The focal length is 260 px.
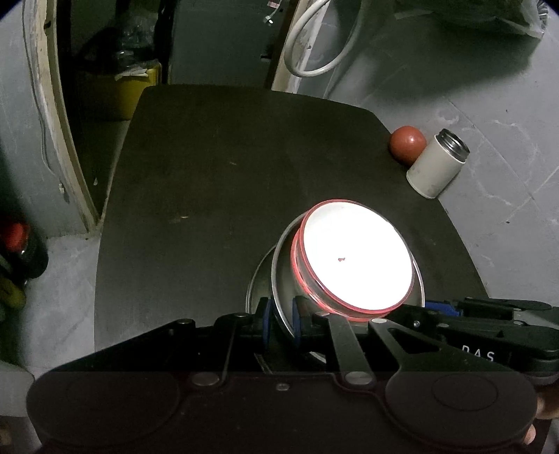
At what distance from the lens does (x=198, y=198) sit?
263mm

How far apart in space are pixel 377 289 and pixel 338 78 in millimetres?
711

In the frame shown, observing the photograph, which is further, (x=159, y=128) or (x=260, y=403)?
(x=159, y=128)

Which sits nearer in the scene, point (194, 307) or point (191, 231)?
point (194, 307)

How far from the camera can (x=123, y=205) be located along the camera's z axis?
0.762 ft

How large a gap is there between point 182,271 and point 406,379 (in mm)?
201

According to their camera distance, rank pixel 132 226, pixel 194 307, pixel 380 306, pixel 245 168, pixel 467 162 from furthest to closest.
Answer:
1. pixel 467 162
2. pixel 245 168
3. pixel 132 226
4. pixel 194 307
5. pixel 380 306

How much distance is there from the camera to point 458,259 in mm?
331

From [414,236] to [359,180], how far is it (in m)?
0.111

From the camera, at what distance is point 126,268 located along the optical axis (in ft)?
0.653

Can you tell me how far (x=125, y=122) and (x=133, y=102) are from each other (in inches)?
6.37

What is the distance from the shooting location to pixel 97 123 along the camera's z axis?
4.198 feet

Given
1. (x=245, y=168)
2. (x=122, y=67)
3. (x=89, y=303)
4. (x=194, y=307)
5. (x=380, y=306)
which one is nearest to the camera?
(x=380, y=306)

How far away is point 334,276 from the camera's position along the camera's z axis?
0.477 feet

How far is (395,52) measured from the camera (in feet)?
1.413

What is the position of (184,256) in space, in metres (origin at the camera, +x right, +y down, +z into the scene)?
(-0.089, 0.016, 0.223)

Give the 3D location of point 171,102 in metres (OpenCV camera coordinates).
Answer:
(-0.182, -0.220, 0.353)

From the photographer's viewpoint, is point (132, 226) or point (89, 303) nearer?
point (132, 226)

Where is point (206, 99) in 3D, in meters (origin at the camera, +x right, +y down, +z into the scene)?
(-0.129, -0.232, 0.379)

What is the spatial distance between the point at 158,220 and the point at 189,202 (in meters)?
0.039

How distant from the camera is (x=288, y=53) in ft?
1.611

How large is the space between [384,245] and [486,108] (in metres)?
0.347

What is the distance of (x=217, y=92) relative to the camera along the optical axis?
0.401m
